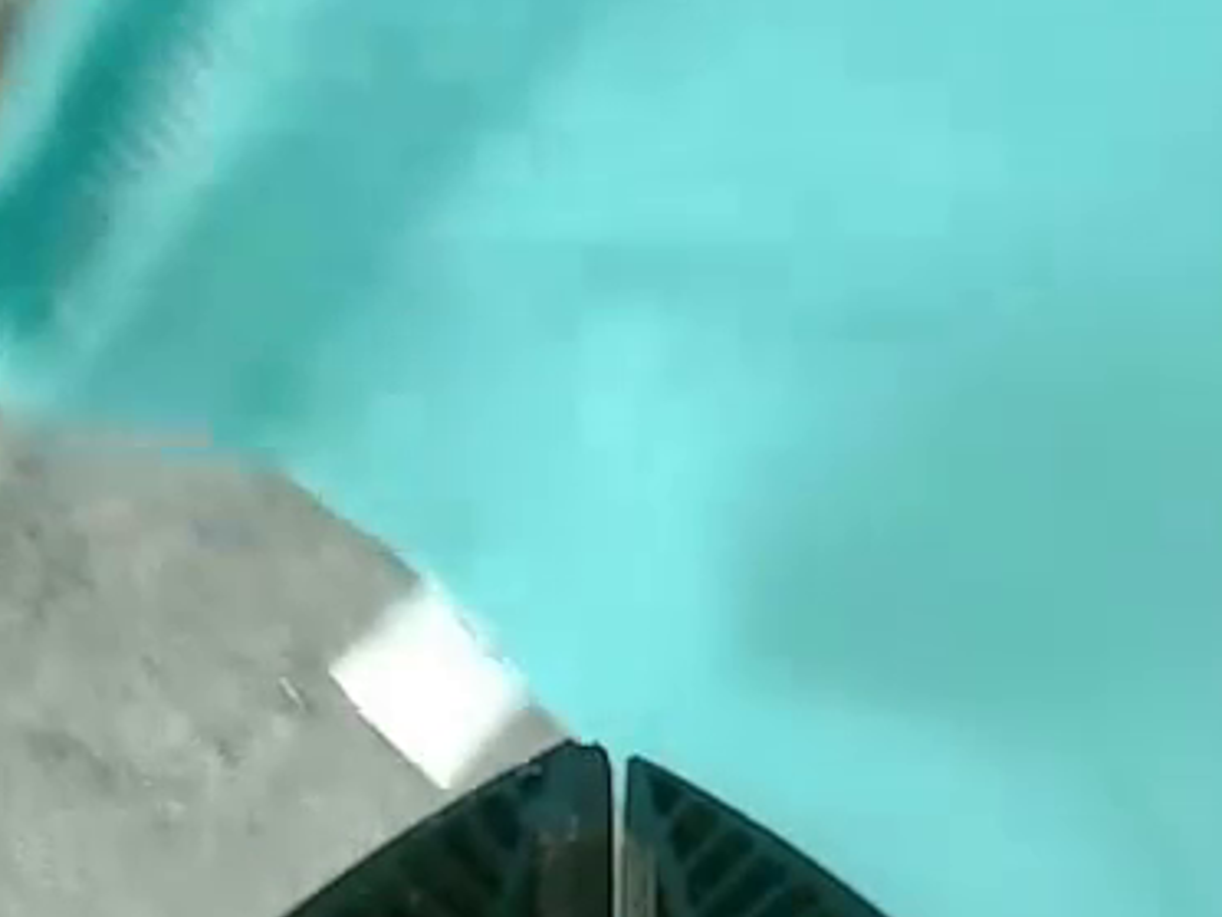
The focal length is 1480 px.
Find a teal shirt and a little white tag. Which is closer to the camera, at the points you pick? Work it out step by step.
Teal shirt: pixel (1016, 258), depth ≈ 14.3 cm
Little white tag: pixel (425, 678), depth ≈ 17.9 cm
Depths: 14.3 < 17.9
Closer to the camera: teal shirt
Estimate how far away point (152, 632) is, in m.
0.177
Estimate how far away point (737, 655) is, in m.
0.162
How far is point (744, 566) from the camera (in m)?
0.156
